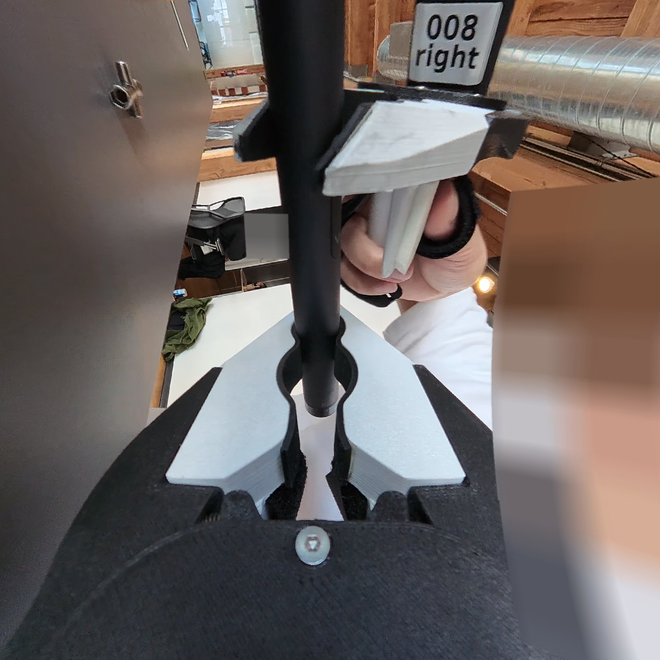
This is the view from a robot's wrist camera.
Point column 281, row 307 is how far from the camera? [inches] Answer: Approximately 128.6 inches.
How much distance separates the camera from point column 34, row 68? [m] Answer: Approximately 0.107 metres.
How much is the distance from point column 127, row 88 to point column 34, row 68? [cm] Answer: Approximately 7.3 centimetres.
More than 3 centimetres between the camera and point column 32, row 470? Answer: Yes.
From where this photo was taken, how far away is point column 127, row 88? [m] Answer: Approximately 0.167 metres.
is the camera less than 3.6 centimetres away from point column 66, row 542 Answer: No.
